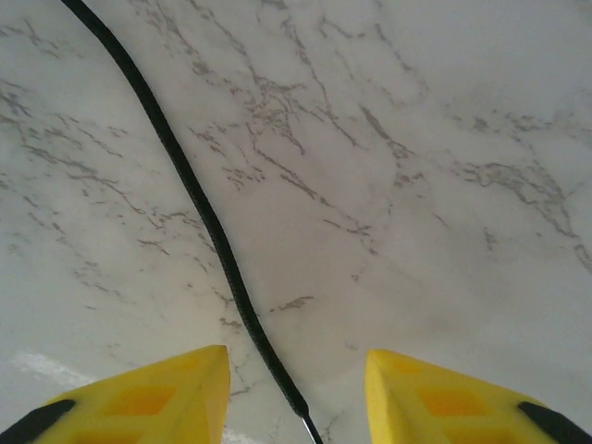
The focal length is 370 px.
(1) Tell me the distance between the spot at pixel x=92, y=221 and the spot at pixel x=214, y=293. In centimeters, please.
Solution: 4.3 centimeters
(2) need distance the spot at pixel x=498, y=264 to the spot at pixel x=562, y=246
In centimeters, please.
Solution: 2.2 centimeters
(3) Estimate how far from the lens the spot at pixel x=425, y=294 is. In centimeters, please.
Solution: 11.6 centimeters
